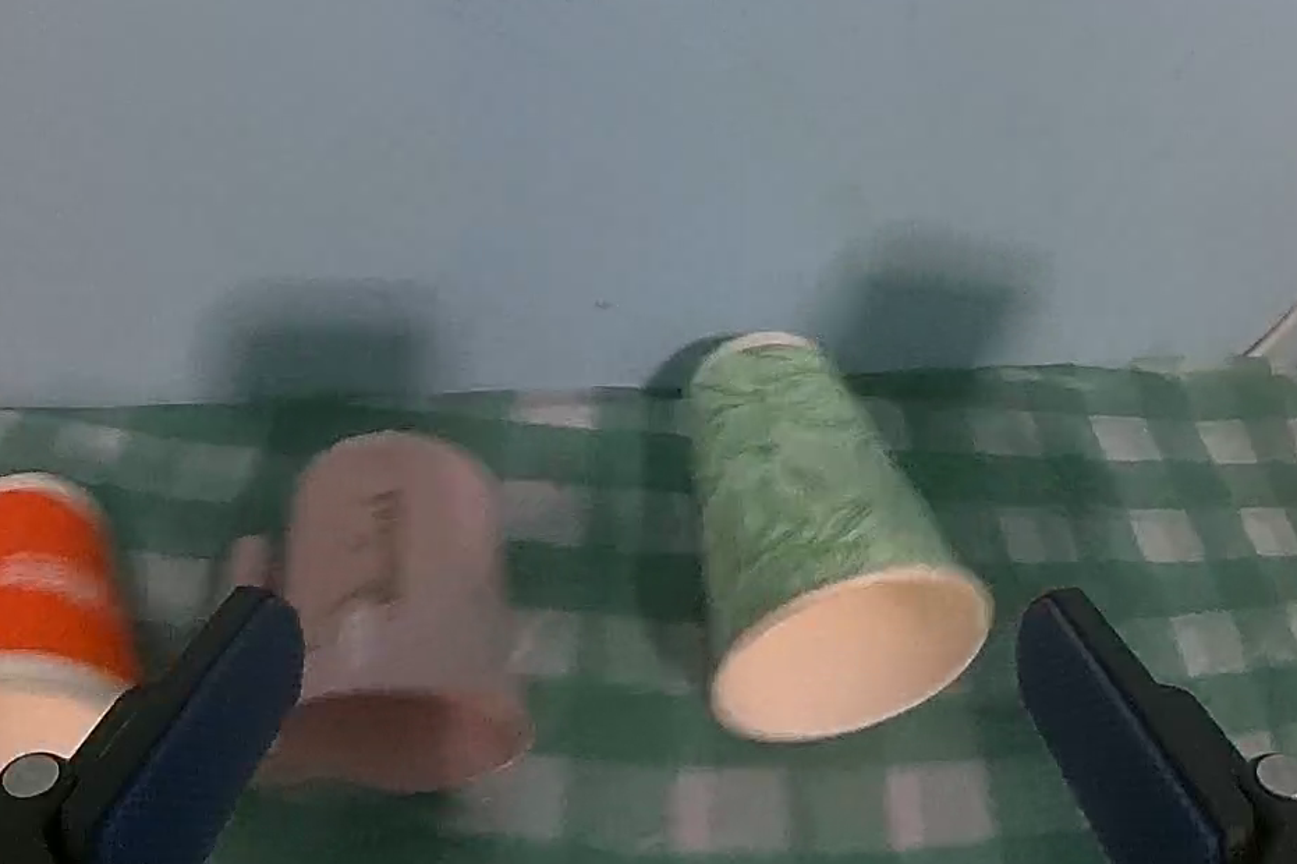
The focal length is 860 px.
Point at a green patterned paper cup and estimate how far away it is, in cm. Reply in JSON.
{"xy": [818, 657], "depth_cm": 27.4}
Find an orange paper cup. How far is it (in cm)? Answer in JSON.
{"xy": [29, 651], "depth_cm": 18.0}
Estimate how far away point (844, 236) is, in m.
0.342
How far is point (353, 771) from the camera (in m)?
0.235
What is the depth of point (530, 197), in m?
0.315
